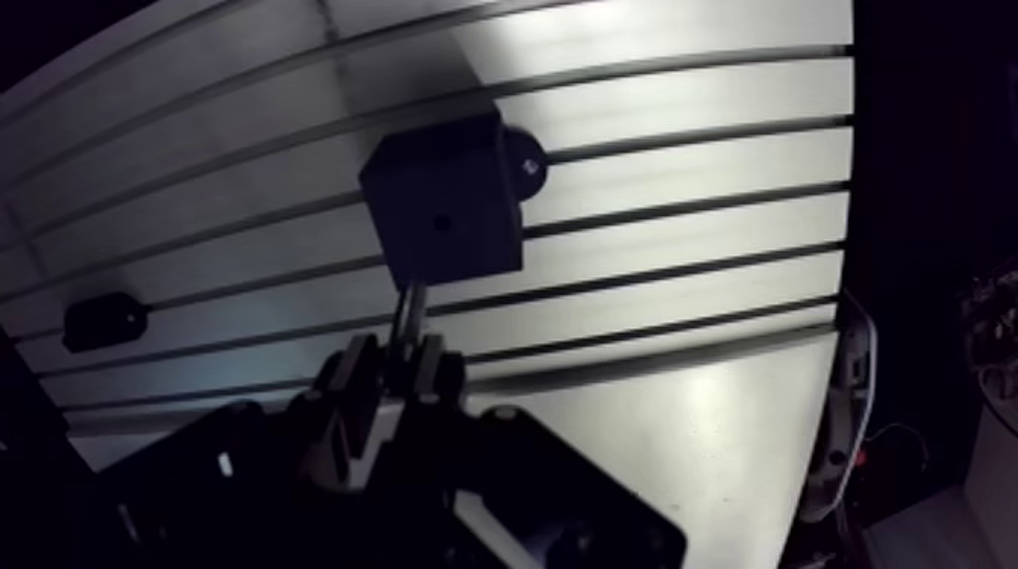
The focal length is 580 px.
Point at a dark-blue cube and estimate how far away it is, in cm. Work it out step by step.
Pixel: (437, 185)
Opposite edges: (374, 216), (510, 190)
Size in the image = √((510 − 374)² + (216 − 190)²) = 138 px
Physical size ≈ 7.5 cm
Distance = focal length × physical size / size in the image = 580 × 7.5 / 138 = 31.5 cm
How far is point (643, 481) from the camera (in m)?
0.518
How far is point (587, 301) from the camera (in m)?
0.421
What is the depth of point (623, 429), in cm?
47.7
